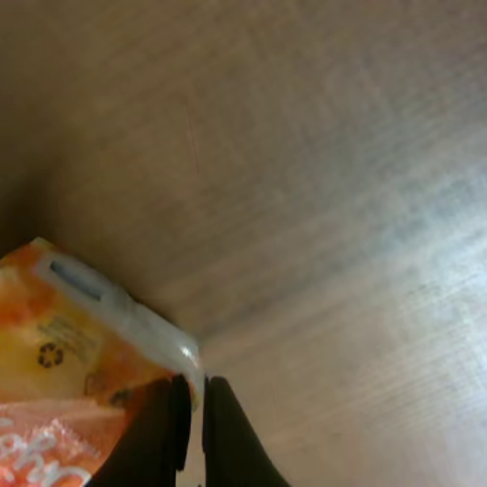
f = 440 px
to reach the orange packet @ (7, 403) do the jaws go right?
No

